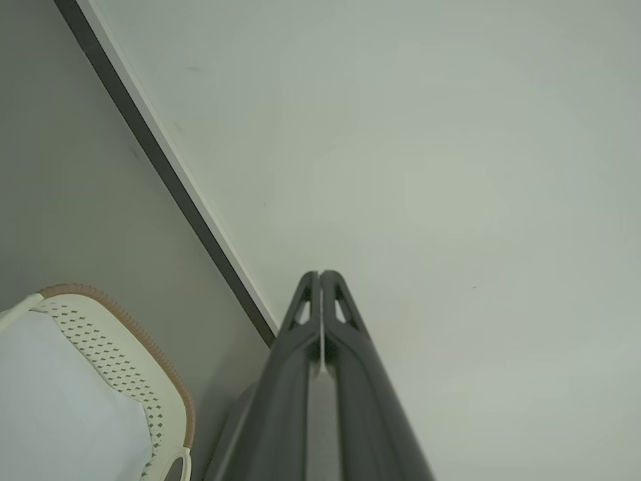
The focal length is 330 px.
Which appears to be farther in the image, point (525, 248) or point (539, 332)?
point (539, 332)

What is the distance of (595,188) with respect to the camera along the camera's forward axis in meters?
0.615

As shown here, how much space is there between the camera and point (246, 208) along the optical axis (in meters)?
0.741

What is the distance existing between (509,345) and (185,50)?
1006 millimetres

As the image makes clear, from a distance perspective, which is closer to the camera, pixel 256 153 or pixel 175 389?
pixel 175 389

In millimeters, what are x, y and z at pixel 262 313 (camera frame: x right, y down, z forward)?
(-164, 205, 903)

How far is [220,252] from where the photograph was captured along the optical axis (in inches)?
31.88

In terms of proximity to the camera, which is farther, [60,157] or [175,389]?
[60,157]

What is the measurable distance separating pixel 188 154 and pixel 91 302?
40.7 cm

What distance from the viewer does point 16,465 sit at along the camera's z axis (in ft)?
1.044

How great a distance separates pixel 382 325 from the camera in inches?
34.70

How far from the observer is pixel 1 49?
0.455 m

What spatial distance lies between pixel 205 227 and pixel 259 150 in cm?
24.0

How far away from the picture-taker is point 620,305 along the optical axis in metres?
0.744

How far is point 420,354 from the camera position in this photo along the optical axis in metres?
0.924

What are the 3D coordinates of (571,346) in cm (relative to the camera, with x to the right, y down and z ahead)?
(65.6, 27.6, 83.2)

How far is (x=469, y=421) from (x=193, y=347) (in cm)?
95.0
